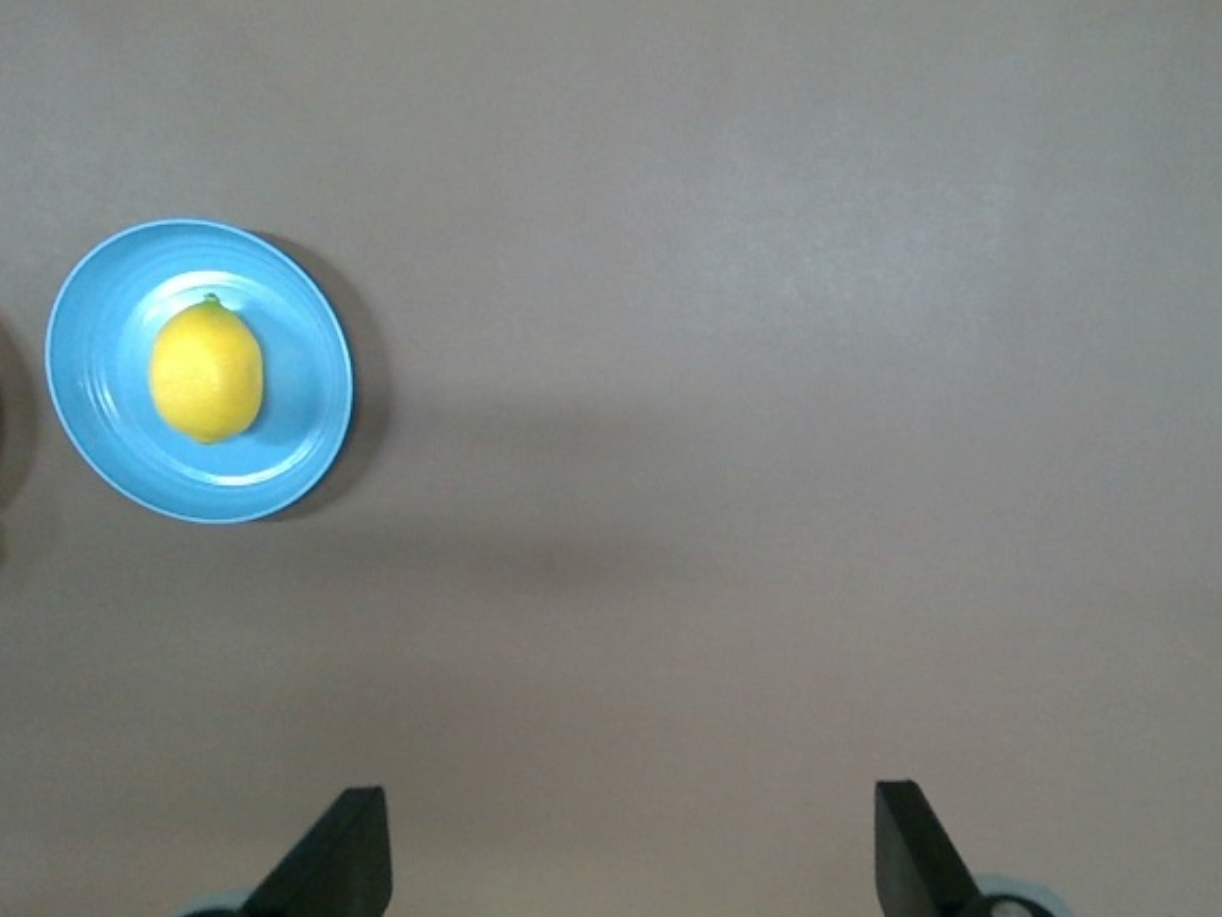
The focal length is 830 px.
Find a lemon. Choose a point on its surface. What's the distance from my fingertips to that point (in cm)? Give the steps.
Where the fingertips would meet: at (634, 794), depth: about 16.4 cm
Lemon: at (206, 377), depth: about 50.0 cm
Forward = object depth - fingertip depth = 50.0 - 16.4 = 33.6 cm
Right of the fingertips: about -28.3 cm
Down from the fingertips: about -13.0 cm
Total distance = sqrt(forward^2 + right^2 + down^2) = sqrt(33.6^2 + (-28.3)^2 + (-13.0)^2) = 45.8 cm
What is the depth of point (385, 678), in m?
0.607
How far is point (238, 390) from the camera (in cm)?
51.3
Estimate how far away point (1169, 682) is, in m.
0.610
